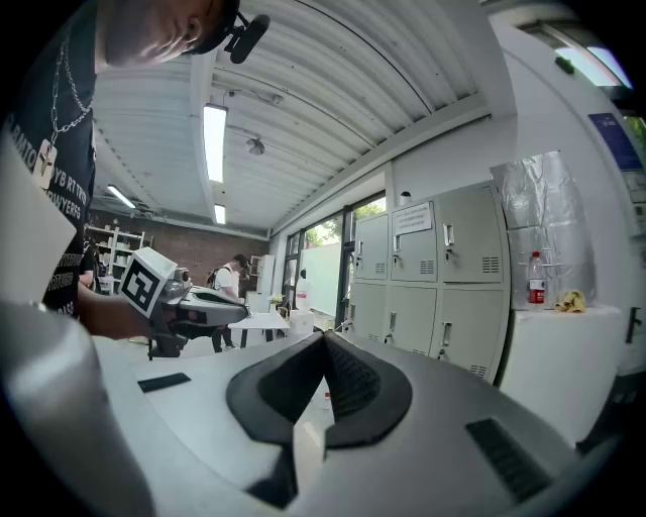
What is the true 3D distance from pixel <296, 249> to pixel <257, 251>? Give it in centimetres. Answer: 165.2 centimetres
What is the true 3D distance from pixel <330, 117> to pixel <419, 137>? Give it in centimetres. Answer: 88.7 centimetres
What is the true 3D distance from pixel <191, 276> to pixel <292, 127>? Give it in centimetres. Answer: 496.3 centimetres
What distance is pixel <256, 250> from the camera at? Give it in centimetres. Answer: 478.7 centimetres
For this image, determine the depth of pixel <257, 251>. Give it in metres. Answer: 4.799 metres
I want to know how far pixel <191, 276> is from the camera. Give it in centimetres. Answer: 383.1 centimetres
